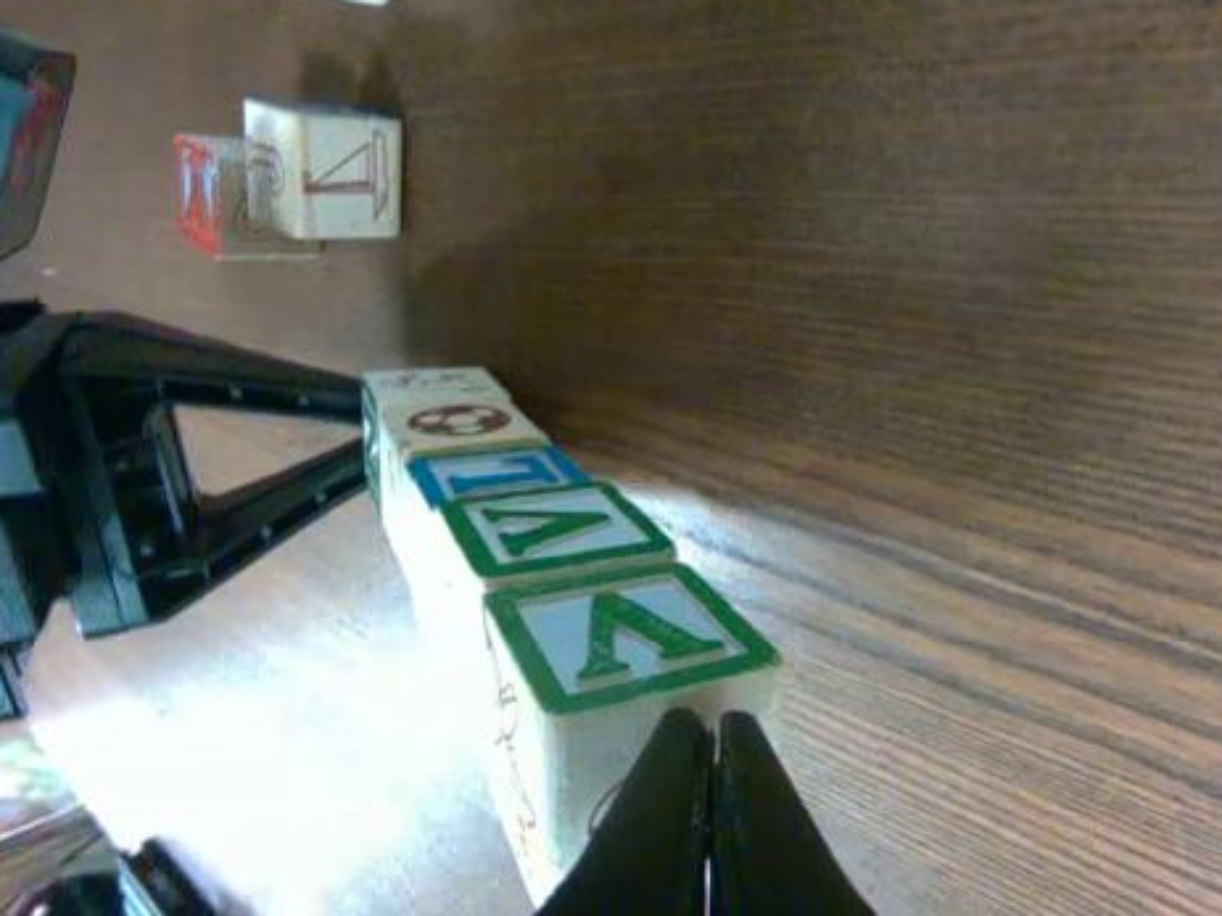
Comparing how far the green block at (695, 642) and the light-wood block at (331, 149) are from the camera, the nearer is the green block.
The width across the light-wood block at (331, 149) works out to 3.6 centimeters.
